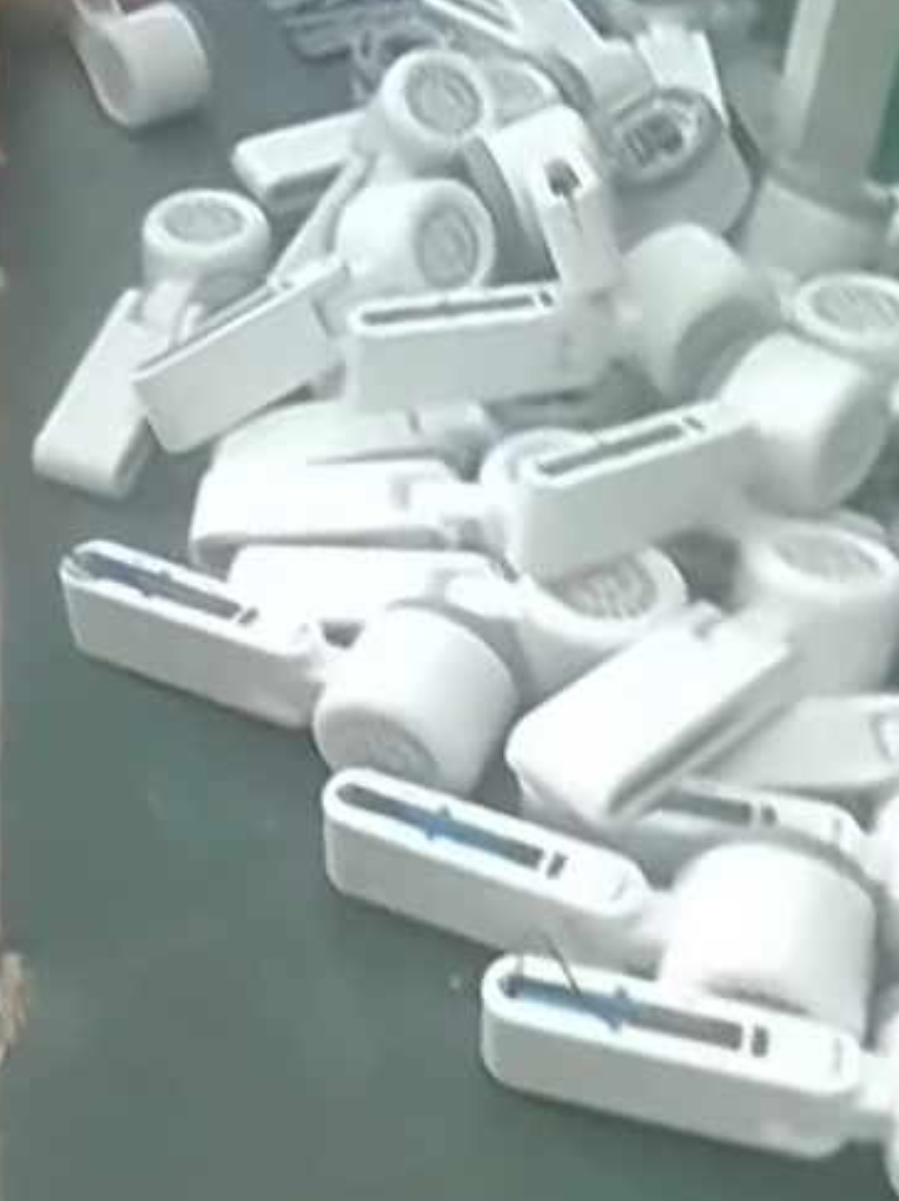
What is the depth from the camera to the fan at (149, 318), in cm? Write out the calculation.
Opposite edges: (233, 189), (83, 492)
True size across the line of sight ≈ 14.6 cm
Size in pixels = √((233 - 83)² + (492 - 189)²) = 338 px
Focal length ≈ 1670 px
Distance from the camera = focal length · true size / size in pixels = 1670 · 14.6 / 338 = 72.1 cm
